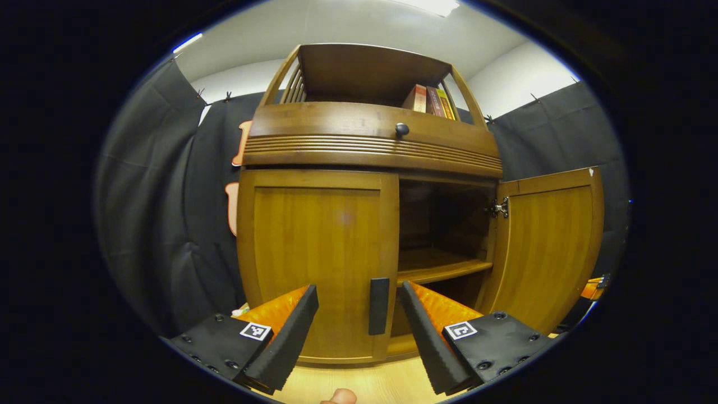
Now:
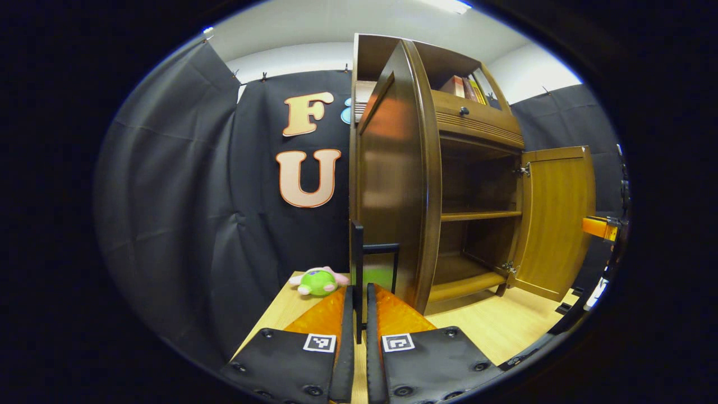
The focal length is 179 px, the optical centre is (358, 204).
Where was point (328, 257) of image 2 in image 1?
hidden
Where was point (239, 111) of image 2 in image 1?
[198, 135]
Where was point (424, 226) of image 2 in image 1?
moved
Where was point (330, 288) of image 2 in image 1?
hidden
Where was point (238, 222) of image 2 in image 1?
[192, 250]
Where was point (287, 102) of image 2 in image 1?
[241, 126]
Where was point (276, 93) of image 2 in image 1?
[235, 116]
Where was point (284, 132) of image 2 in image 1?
[233, 161]
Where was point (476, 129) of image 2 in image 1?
[421, 157]
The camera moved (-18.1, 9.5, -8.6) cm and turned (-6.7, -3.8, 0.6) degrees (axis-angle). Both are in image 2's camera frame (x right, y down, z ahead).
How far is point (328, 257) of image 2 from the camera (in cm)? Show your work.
Match in image 1: hidden, so can't triangulate
Depth by eye ≈ 87.3 cm
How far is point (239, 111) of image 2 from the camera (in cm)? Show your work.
Match in image 1: (198, 135)
Lens distortion: too large to triangulate
Depth by eye ≈ 71.6 cm
